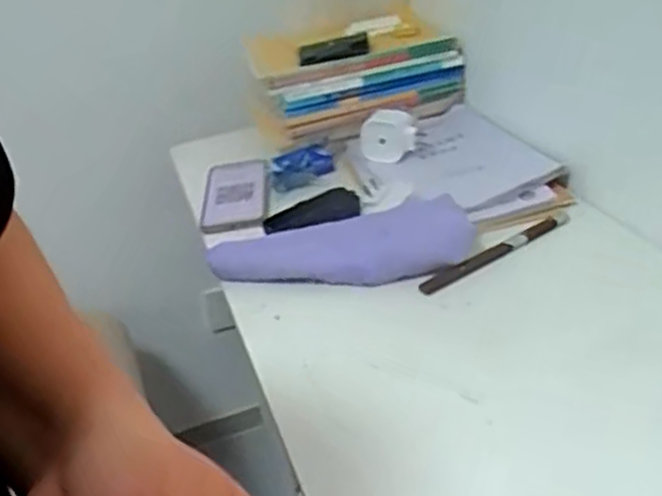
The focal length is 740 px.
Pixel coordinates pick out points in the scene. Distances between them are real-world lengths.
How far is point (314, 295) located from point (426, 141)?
313 mm

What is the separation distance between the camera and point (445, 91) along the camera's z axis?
101.8 centimetres

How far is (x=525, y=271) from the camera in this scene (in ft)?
2.342

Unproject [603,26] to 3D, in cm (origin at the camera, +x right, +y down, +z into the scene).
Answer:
(34.3, -27.8, 92.7)

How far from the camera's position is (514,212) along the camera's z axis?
0.793 metres

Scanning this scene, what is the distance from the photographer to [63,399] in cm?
27.4

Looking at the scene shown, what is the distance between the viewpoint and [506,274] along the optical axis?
710 mm

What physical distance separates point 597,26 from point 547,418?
22.31 inches

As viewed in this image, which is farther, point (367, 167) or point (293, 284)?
point (367, 167)

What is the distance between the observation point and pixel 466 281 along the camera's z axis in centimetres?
70.6

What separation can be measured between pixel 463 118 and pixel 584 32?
188 millimetres

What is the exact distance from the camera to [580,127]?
4.003 feet

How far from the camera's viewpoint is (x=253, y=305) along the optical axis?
0.730m

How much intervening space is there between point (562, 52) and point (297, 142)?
40.5 cm

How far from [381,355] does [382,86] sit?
0.451m

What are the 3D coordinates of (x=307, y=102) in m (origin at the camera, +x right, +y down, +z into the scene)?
(-0.031, -0.191, 0.976)

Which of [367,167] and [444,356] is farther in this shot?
[367,167]

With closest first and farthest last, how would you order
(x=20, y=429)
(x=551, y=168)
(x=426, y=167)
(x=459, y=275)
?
1. (x=20, y=429)
2. (x=459, y=275)
3. (x=551, y=168)
4. (x=426, y=167)

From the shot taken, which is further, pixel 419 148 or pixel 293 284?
pixel 419 148

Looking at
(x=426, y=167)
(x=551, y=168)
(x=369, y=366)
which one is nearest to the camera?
(x=369, y=366)

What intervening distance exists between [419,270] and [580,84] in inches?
21.61

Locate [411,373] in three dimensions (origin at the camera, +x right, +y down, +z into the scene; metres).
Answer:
(0.067, 0.105, 0.620)

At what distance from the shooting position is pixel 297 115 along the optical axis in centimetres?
98.0
